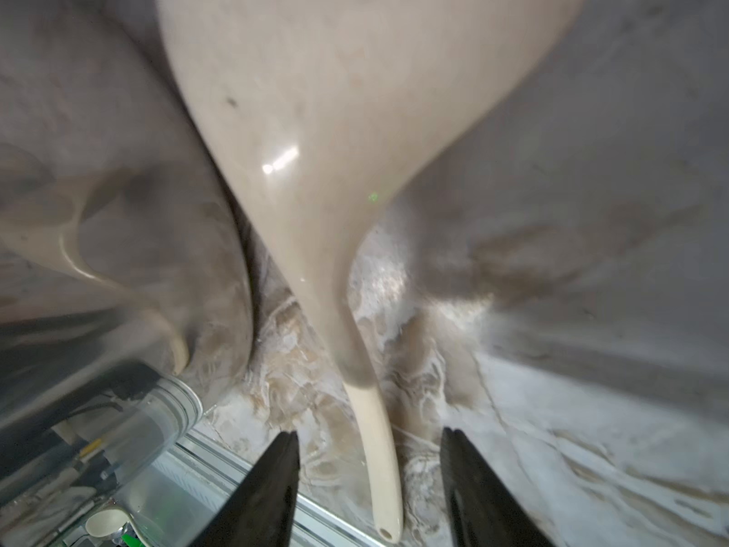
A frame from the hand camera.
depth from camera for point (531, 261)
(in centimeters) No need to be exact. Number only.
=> 9
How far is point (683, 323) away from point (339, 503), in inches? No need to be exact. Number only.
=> 8
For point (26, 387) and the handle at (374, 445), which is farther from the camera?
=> handle at (374, 445)
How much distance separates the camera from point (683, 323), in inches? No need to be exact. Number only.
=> 3
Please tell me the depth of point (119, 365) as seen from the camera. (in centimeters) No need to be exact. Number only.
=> 12
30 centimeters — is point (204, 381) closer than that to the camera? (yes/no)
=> yes
